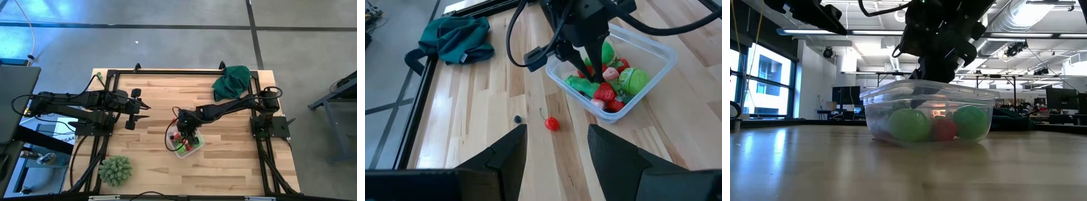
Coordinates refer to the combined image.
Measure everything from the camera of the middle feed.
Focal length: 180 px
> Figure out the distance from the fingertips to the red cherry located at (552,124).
About 0.224m.
